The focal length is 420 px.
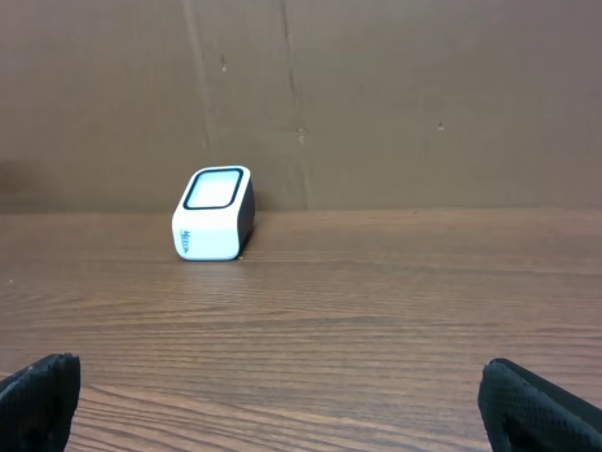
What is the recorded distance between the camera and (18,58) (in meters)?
0.667

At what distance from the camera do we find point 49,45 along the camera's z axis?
64.3 cm

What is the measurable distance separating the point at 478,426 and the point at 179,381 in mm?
232

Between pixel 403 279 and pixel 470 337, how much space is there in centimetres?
10.4

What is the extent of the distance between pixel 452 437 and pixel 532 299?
18.2 cm

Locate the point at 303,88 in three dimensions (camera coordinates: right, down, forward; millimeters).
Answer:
(3, -190, 579)

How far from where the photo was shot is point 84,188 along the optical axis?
751 mm

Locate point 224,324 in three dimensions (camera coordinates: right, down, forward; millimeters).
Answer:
(-77, 99, 418)

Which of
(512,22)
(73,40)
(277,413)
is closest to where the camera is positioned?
(277,413)

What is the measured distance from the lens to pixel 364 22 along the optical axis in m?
0.525

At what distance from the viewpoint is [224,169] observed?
0.589m

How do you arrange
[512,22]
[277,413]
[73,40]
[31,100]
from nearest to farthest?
[277,413] < [512,22] < [73,40] < [31,100]

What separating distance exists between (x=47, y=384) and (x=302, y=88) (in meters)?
0.547

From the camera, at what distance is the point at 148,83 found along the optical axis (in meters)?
0.630

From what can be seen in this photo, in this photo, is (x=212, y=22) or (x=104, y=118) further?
(x=104, y=118)

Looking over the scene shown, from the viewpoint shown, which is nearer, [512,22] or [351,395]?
[351,395]

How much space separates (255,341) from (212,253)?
0.175 metres

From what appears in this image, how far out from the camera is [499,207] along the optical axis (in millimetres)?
585

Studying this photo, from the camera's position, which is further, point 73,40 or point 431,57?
point 73,40

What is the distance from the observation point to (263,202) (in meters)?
0.673

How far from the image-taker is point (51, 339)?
16.71 inches

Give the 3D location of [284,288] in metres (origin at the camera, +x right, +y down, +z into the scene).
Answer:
(-0.019, 0.069, 0.465)

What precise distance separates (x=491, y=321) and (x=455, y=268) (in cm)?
9.0
